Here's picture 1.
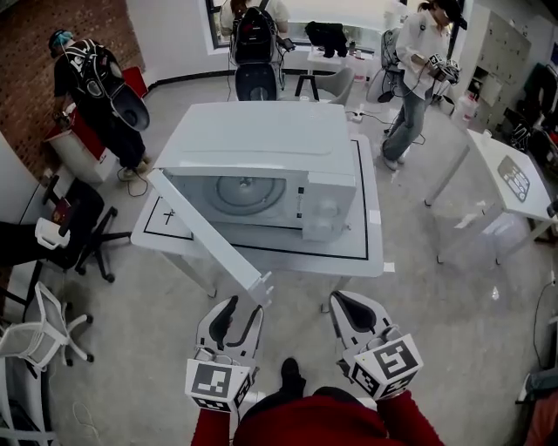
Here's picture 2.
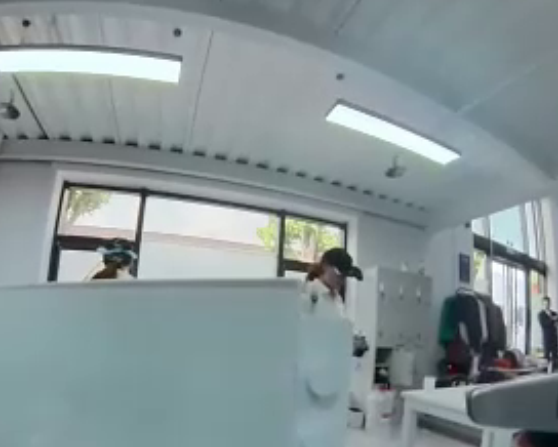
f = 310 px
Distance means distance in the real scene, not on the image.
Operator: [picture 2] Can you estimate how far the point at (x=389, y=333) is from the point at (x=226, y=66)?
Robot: approx 2.95 m
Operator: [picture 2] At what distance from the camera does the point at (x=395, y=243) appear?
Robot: Somewhere near 4.17 m.
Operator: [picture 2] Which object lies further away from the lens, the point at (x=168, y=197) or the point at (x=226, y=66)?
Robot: The point at (x=168, y=197), I'd say.
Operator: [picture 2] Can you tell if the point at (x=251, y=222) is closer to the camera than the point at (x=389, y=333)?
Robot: no
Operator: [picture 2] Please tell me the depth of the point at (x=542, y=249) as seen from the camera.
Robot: It's roughly 5.63 m from the lens.
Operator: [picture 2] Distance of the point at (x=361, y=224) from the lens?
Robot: 4.03 m.
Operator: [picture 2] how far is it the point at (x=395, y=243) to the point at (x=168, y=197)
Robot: 2.93 m or so.
